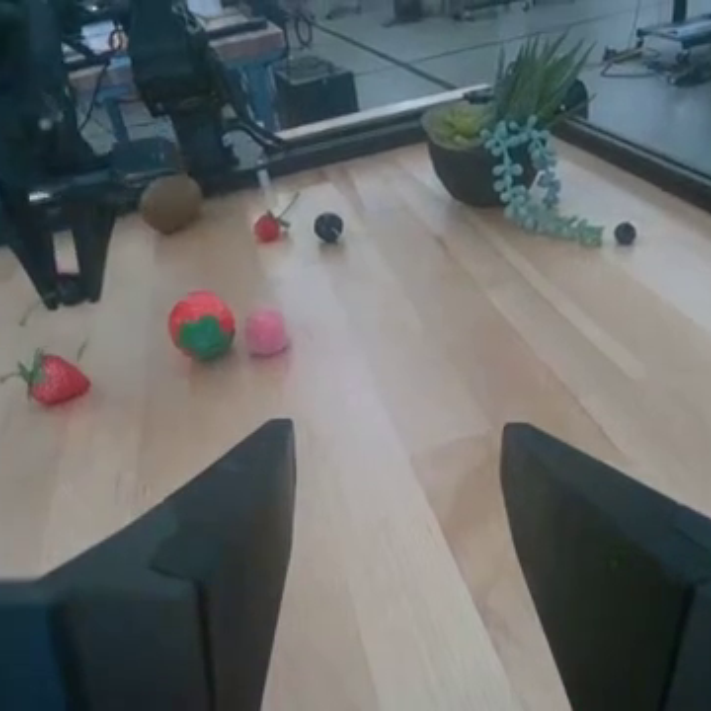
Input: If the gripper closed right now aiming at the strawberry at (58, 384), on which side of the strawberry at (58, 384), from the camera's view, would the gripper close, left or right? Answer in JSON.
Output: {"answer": "right"}
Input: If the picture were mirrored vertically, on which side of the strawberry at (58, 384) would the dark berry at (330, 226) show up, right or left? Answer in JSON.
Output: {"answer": "right"}
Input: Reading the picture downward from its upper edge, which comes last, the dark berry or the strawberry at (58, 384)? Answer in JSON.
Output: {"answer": "the strawberry"}
